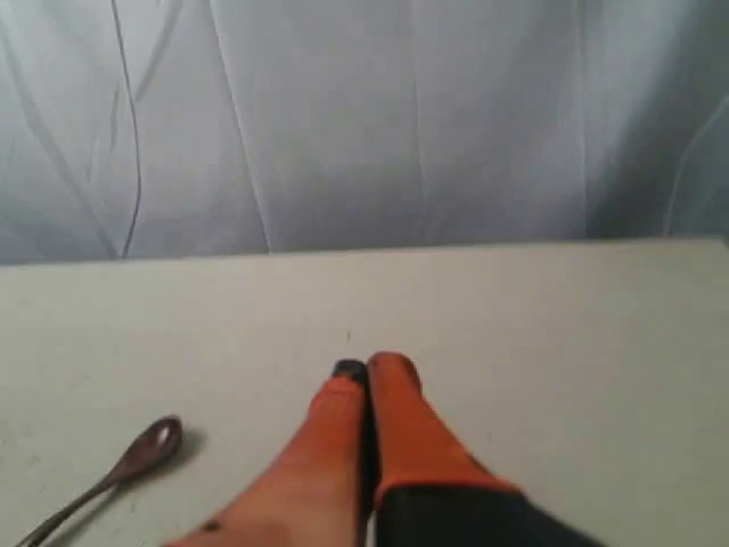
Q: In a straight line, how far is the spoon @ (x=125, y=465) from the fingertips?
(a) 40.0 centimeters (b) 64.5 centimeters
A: (a) 40.0 centimeters
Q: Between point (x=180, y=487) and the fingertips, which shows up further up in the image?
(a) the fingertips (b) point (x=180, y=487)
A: (a) the fingertips
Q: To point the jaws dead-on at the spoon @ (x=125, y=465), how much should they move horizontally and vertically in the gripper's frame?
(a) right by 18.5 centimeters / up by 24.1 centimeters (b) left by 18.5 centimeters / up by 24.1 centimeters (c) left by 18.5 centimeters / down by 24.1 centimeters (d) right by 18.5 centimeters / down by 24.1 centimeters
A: (c) left by 18.5 centimeters / down by 24.1 centimeters
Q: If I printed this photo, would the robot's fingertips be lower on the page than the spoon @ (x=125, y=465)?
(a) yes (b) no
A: (b) no
